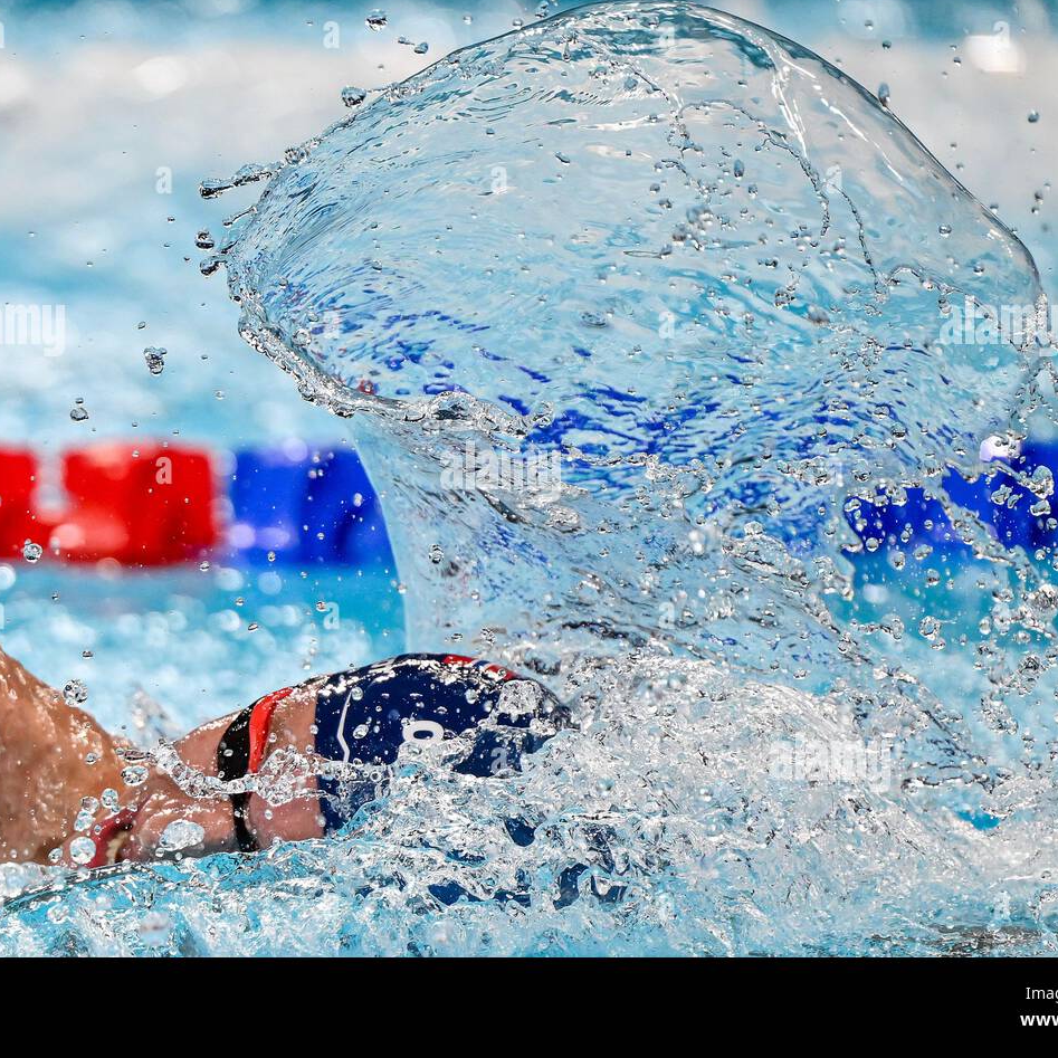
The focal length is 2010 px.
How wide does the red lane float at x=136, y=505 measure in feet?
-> 0.4 ft
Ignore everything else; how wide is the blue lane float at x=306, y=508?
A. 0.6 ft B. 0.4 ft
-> B
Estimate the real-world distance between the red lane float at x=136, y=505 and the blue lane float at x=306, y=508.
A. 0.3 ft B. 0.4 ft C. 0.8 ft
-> B
